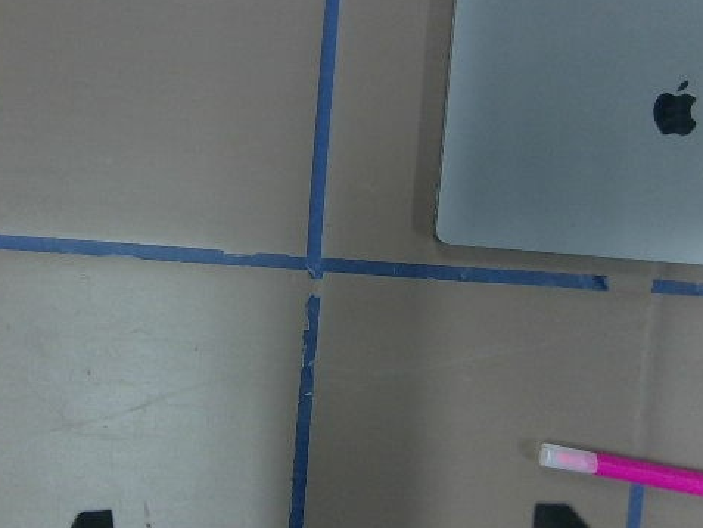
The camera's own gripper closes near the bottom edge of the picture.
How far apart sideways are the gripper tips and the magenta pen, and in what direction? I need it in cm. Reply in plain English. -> Around 18.8 cm to the right.
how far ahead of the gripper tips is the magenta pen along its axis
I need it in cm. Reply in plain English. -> The magenta pen is 30.5 cm ahead.
